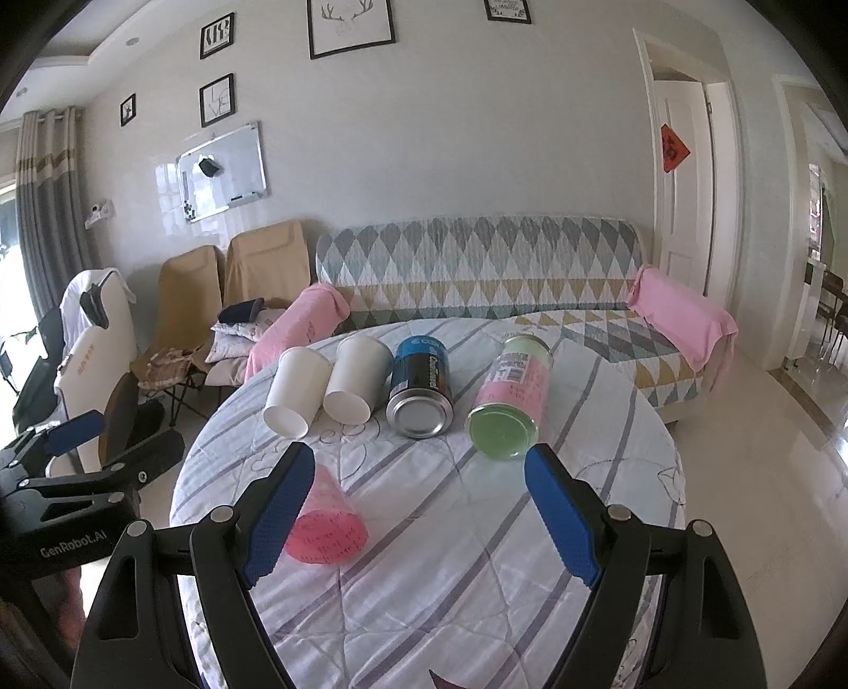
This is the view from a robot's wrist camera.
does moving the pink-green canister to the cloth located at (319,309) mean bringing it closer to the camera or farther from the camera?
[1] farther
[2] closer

1

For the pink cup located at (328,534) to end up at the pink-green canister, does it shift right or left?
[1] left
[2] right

2

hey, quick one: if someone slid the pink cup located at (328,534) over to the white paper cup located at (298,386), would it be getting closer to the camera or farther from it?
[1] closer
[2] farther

2

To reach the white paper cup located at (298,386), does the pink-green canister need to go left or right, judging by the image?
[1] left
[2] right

1

